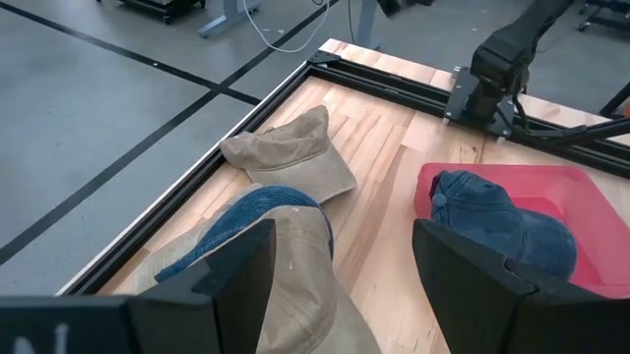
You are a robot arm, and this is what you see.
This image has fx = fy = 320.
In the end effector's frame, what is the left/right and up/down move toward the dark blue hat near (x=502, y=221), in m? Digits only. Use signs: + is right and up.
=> (+0.214, -0.124)
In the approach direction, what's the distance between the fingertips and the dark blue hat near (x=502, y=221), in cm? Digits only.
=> 24.9
